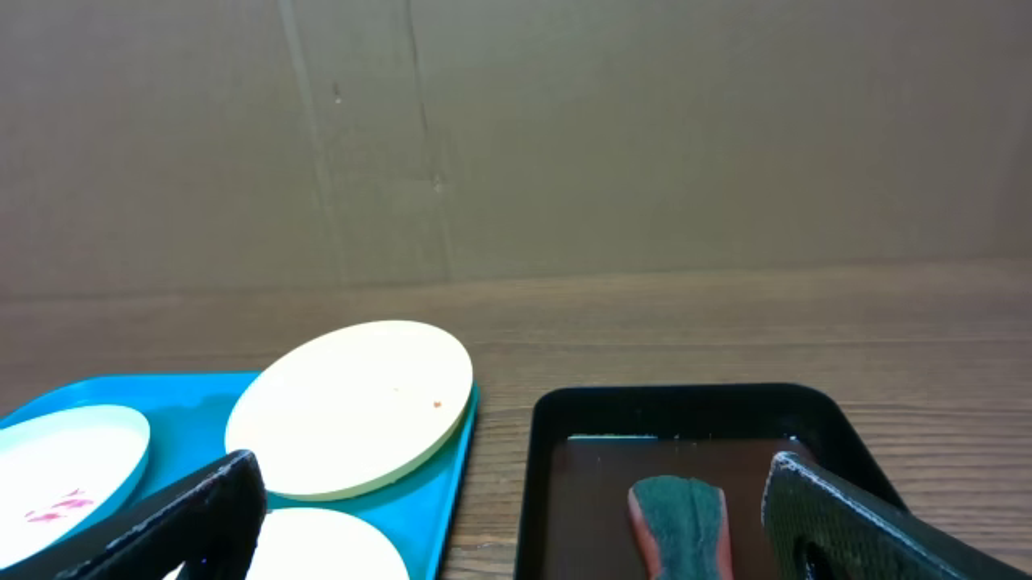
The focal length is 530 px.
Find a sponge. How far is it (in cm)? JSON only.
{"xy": [679, 509], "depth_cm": 27.4}
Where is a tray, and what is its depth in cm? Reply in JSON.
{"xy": [184, 401], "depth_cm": 46.8}
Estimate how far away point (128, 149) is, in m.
0.65
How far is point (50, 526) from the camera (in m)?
0.34
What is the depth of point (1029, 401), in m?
0.36
